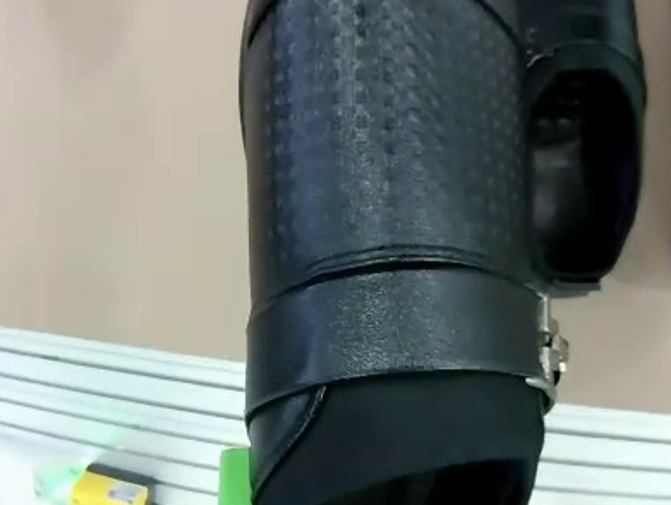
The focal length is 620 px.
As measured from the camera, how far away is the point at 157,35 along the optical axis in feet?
1.258

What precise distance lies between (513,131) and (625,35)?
0.192 meters

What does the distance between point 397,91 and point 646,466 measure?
1.795 ft

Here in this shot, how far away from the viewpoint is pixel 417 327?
112 mm

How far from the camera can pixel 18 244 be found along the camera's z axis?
0.421m

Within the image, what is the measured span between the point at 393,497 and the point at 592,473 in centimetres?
48.8

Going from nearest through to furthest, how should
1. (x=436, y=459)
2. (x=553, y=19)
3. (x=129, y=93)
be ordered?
(x=436, y=459) < (x=553, y=19) < (x=129, y=93)

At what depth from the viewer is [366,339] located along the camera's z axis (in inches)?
4.43

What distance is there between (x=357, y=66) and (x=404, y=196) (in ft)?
0.101

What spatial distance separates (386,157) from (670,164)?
314 millimetres

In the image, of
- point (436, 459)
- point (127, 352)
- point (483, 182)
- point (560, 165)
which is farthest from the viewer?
point (127, 352)

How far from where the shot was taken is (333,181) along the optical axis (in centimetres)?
12.5

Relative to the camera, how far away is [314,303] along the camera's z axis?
12.0 cm

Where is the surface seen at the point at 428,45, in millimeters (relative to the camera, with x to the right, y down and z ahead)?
(21, -46, 133)

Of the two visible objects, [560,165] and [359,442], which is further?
[560,165]

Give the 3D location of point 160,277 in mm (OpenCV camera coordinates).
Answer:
(-118, 16, 412)

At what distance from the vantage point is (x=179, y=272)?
1.345 feet

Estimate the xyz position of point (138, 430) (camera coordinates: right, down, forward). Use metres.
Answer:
(-0.197, 0.178, 0.589)

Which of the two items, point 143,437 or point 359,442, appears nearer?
point 359,442

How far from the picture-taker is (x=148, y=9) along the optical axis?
0.381m

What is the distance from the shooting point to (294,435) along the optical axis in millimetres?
113

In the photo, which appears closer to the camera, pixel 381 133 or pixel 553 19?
pixel 381 133

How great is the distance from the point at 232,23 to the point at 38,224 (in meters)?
0.199
